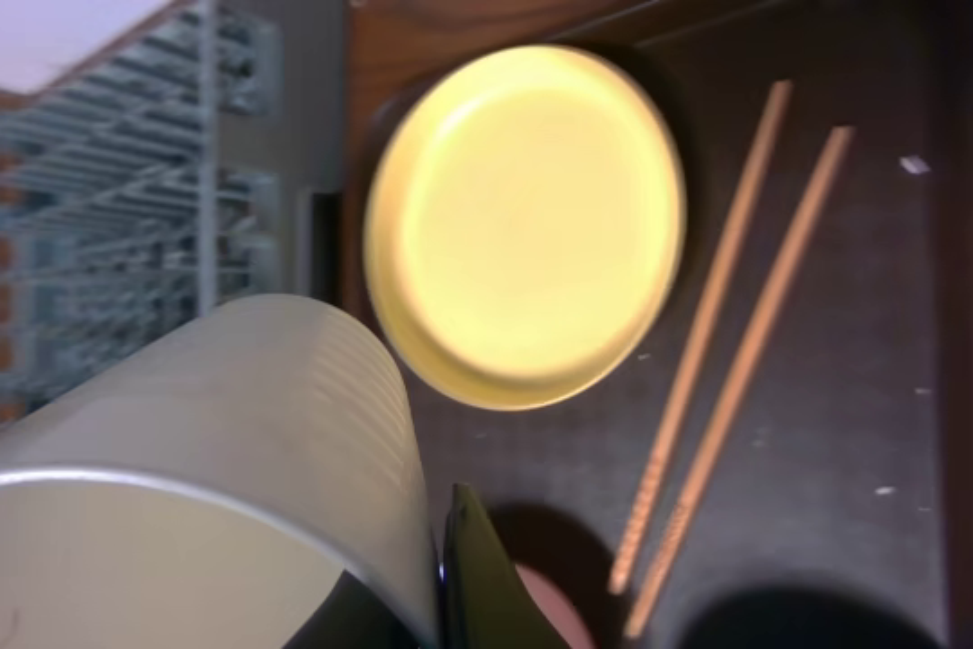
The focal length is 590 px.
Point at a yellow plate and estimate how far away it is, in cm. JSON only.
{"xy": [527, 197], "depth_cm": 31.3}
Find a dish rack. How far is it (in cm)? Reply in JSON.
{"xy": [130, 190], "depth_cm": 57.2}
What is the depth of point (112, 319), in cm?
61.6
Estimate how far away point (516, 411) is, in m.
0.321
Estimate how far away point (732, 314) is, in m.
0.250
